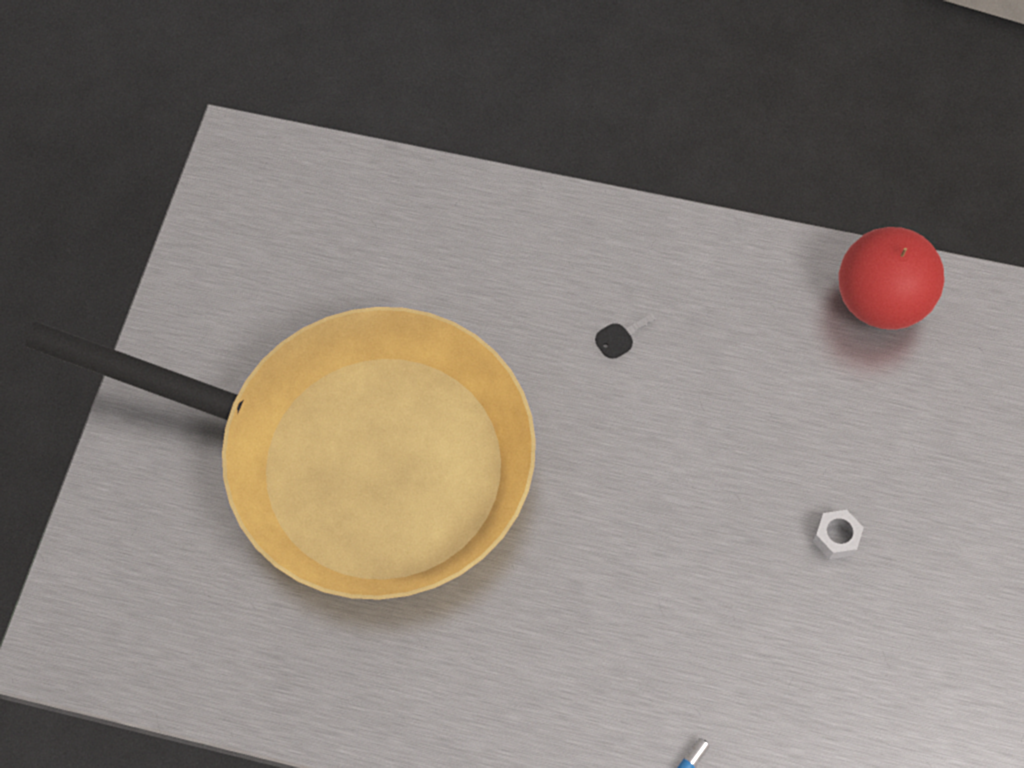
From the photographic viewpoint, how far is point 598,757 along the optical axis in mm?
1071

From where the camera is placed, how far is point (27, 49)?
2.100 meters

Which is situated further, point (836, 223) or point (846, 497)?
point (836, 223)

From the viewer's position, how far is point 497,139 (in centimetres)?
203.4

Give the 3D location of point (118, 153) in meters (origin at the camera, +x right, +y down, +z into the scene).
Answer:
(-0.544, -0.319, 2.028)

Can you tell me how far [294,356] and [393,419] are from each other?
0.306ft

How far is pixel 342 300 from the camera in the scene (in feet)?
4.014

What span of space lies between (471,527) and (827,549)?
10.77 inches

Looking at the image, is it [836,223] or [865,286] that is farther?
[836,223]

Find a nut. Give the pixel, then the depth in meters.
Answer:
[843, 522], 1.132 meters

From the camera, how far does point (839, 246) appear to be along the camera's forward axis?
4.073 feet

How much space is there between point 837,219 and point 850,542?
94.4 centimetres

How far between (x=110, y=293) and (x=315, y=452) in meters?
0.879

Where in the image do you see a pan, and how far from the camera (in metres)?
(359, 446), 1.166 metres

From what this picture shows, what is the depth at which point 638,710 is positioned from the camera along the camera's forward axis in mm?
1085

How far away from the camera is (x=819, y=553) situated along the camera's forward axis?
113.3cm

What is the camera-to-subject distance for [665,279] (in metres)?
1.230

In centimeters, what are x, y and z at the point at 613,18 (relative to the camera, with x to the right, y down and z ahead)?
(14.6, -52.7, 211.5)

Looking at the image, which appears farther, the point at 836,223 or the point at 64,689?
the point at 836,223
